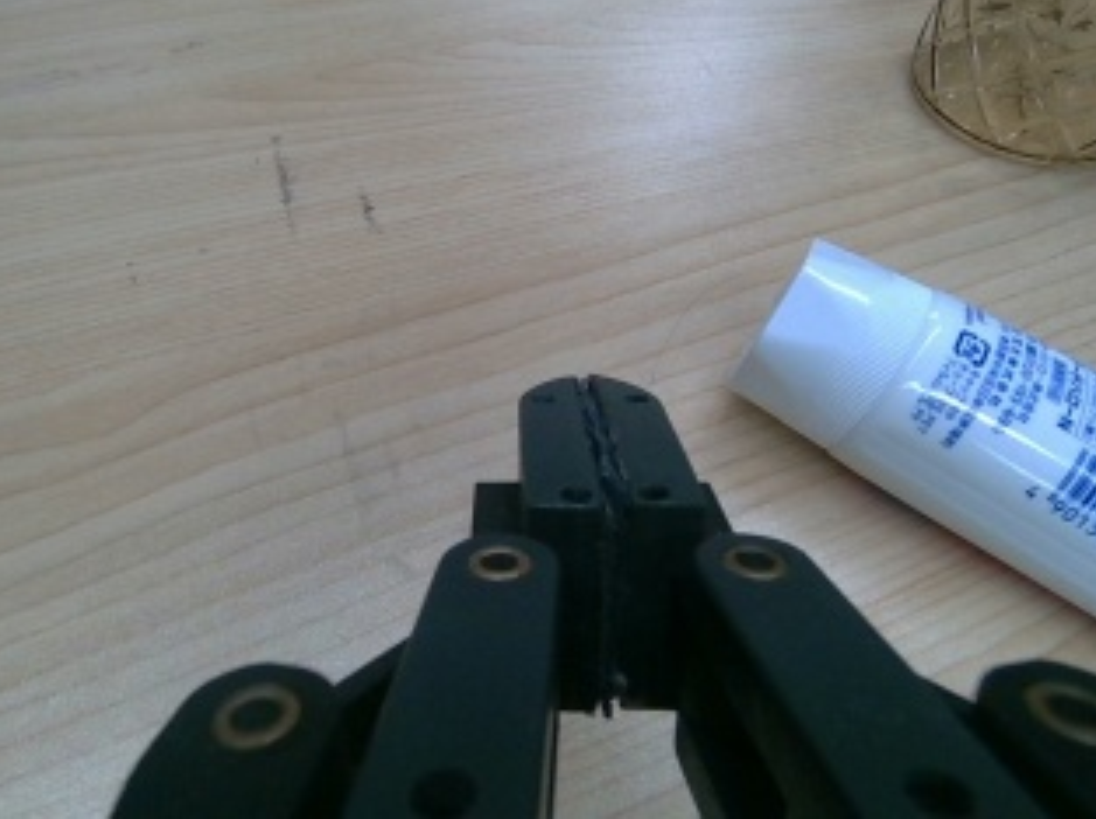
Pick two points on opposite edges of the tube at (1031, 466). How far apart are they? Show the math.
Actual size ≈ 3.9 cm
Edge pixels: (982, 548), (1091, 368)
Size in pixels = √((1091 - 982)² + (548 - 368)²) = 210 px
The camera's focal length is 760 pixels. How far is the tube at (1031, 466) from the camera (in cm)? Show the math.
Distance = focal length × actual size / size in pixels = 760 × 3.9 / 210 = 14.1 cm
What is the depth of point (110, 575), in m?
0.15
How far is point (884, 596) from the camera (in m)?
0.15
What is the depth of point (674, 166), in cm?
22.0
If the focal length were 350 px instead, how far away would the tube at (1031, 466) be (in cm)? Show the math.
Distance = focal length × actual size / size in pixels = 350 × 3.9 / 210 = 6.5 cm
